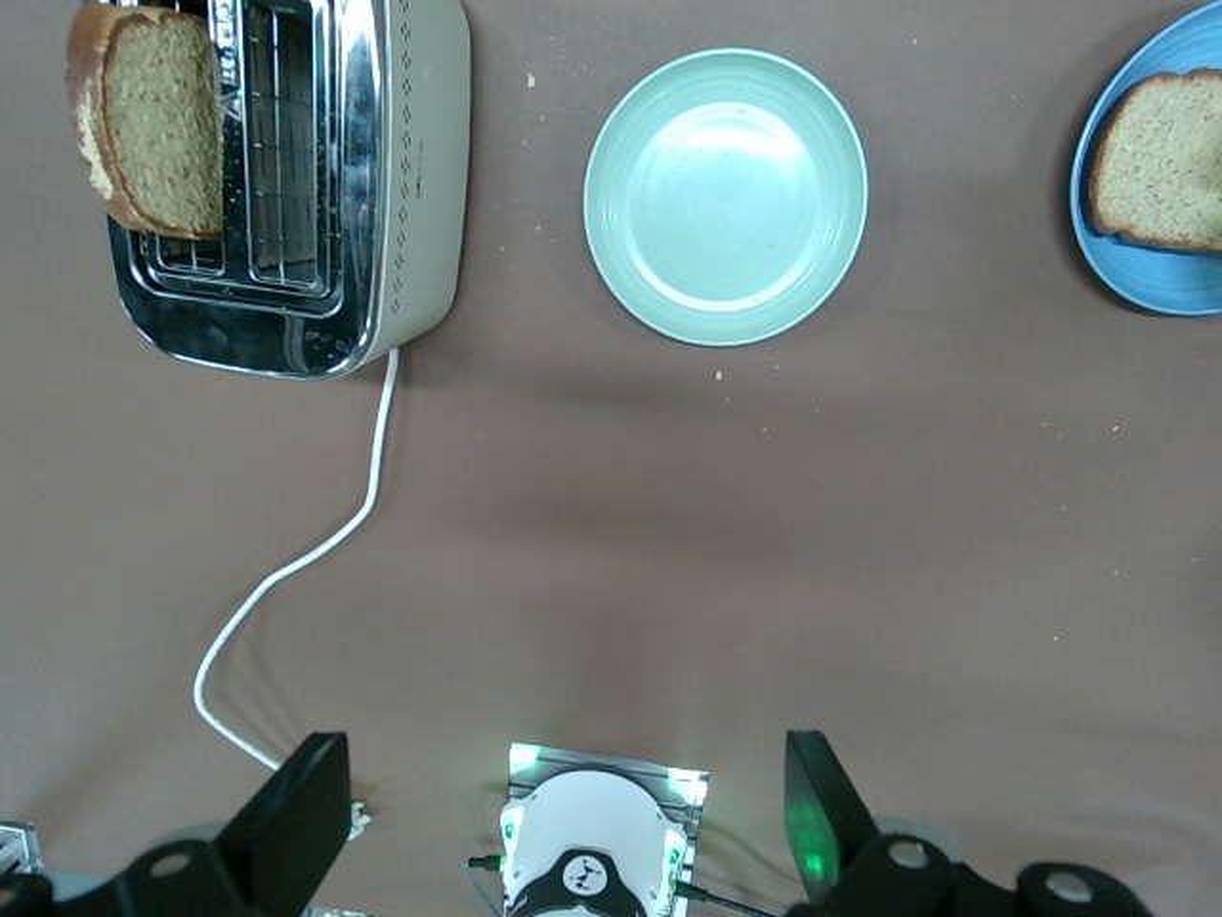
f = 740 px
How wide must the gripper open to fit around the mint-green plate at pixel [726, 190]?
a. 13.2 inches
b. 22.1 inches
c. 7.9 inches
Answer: c
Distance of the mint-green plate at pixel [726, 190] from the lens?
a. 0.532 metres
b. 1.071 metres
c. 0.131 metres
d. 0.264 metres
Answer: a
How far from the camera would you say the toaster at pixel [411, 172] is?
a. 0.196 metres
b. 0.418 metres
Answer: b
